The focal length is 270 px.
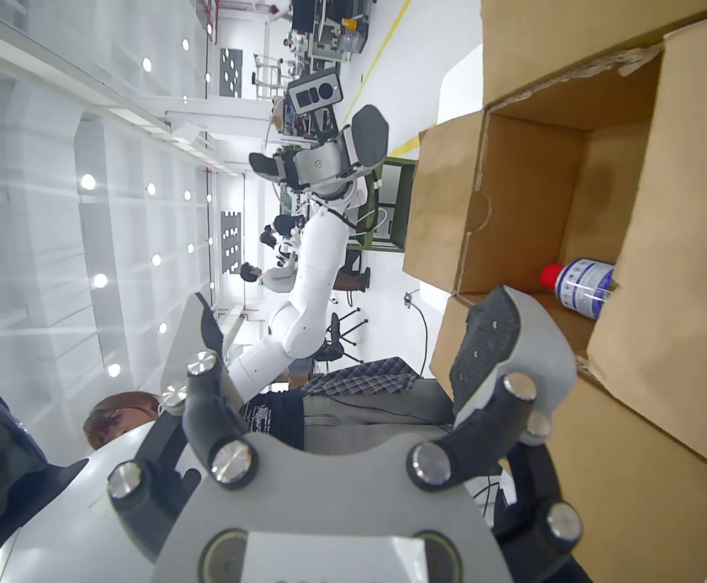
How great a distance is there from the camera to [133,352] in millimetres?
4602

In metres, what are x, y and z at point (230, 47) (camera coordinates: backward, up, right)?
(-5.066, 4.884, -2.355)

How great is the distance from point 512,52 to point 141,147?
6.407m

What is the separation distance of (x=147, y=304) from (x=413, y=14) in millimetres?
5855

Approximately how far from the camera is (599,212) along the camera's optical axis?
1.006ft

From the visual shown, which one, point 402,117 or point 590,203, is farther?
point 402,117

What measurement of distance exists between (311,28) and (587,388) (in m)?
4.375

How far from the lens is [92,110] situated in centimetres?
381.6

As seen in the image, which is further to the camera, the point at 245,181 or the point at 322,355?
the point at 245,181

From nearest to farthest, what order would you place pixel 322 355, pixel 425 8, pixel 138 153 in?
pixel 425 8 → pixel 322 355 → pixel 138 153

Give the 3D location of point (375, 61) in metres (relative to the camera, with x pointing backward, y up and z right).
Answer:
(-2.845, 2.537, 0.349)

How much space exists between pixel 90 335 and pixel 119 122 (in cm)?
363.3

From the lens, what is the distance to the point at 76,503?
10.29 inches

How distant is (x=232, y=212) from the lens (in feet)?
20.641

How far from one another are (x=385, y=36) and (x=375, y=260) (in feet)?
7.679

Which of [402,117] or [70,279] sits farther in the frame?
[70,279]

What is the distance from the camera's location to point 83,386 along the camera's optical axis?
3.777 meters

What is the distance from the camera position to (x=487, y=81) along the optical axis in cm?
27.7

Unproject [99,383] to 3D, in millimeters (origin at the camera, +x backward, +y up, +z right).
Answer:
(-4017, -1611, -3946)

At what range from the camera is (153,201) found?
4980mm

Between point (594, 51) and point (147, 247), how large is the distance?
20.321ft

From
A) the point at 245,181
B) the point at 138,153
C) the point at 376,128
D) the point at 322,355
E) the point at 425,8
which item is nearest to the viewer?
the point at 376,128

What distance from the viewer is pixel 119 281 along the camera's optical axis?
4.397 meters
